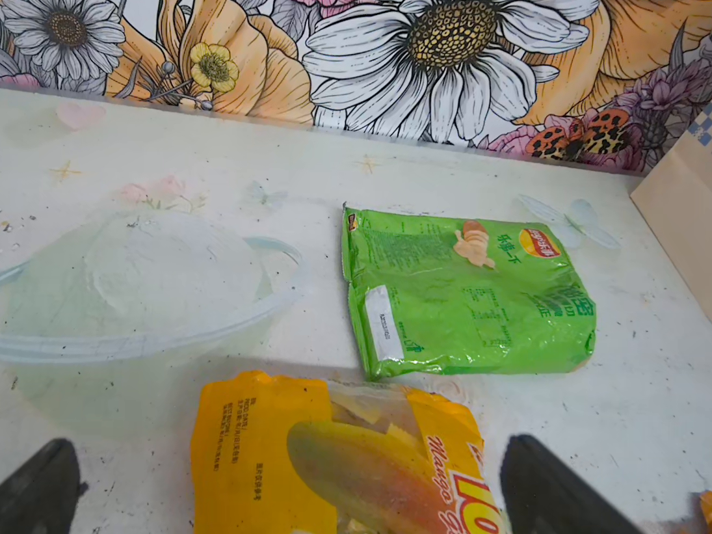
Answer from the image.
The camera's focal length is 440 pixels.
After mirroring the image horizontally, which of the two has the smaller x coordinate, the green packet at pixel 467,296 or the yellow mango gummy packet at pixel 350,523?
Answer: the green packet
Which way would you flick the green packet at pixel 467,296, right or left from the camera's view, to widen its gap to the yellow mango gummy packet at pixel 350,523?
Answer: right
If paint floods the photo upward from the bottom, does the yellow mango gummy packet at pixel 350,523 stay clear of it longer than the green packet at pixel 467,296?
Answer: no
Suppose the photo is turned upside down. Does the green packet at pixel 467,296 end up nearer the top than the yellow mango gummy packet at pixel 350,523?
Answer: no
